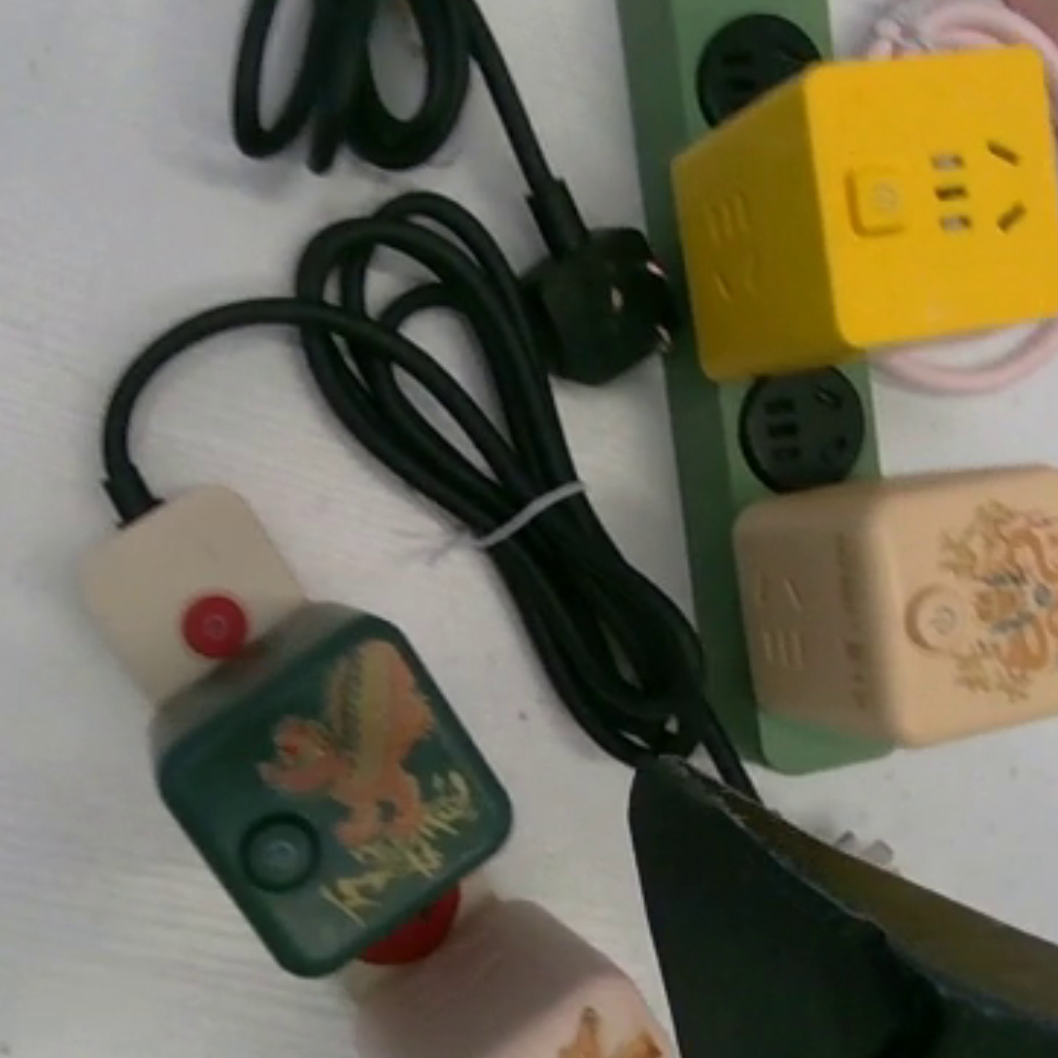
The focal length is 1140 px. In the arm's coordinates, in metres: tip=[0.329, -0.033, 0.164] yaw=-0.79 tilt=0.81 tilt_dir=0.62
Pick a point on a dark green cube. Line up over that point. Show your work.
Dark green cube: pixel (322, 776)
Going straight down, the gripper lands at: (252, 696)
Error right in the picture ≈ 0.013 m
Error up in the picture ≈ -0.015 m
Picture right, in the arm's axes = (cos(yaw), sin(yaw)) = (cos(-0.79), sin(-0.79)) = (0.704, -0.710)
Picture up, in the arm's axes = (-sin(yaw), cos(yaw)) = (0.710, 0.704)
Move = error right × picture right + error up × picture up = 0.013 × (0.704, -0.710) + (-0.015) × (0.710, 0.704) = (-0.001, -0.020) m
New position = tip + move = (0.329, -0.033) + (-0.001, -0.020) = (0.328, -0.053) m
Distance to move = √((-0.001)² + (-0.020)²) = 0.02002 m
Lined up already (within 0.02 m)? 0.02002 ≥ 0.02, so no
